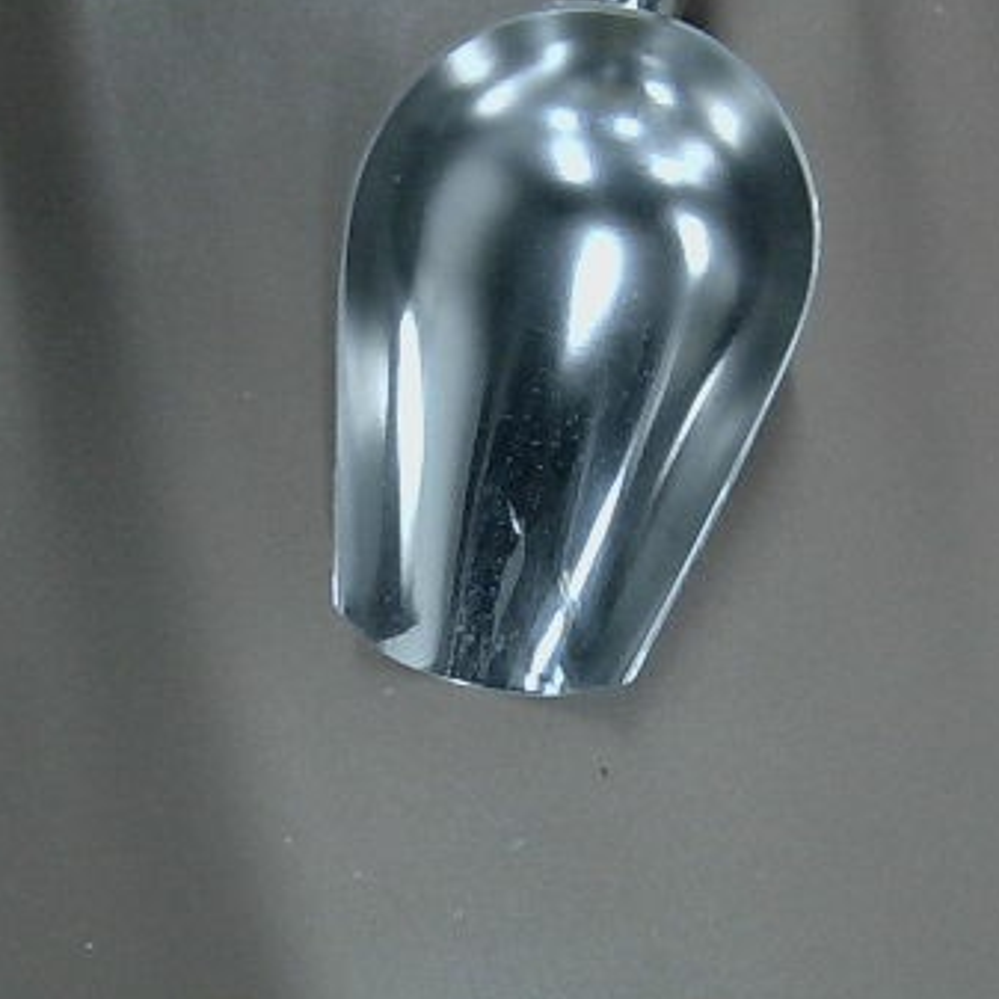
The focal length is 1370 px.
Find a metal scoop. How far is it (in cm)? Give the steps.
Pixel: (582, 256)
Opposite edges: (346, 257), (792, 340)
Span in pixels = sqrt((792 - 346)^2 + (340 - 257)^2) = 454 px
Real span ≈ 9.7 cm
Distance from the camera = focal length * real span / span in pixels = 1370 * 9.7 / 454 = 29.3 cm
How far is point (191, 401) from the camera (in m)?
0.32
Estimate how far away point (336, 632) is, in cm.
32.7
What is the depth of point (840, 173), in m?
0.32
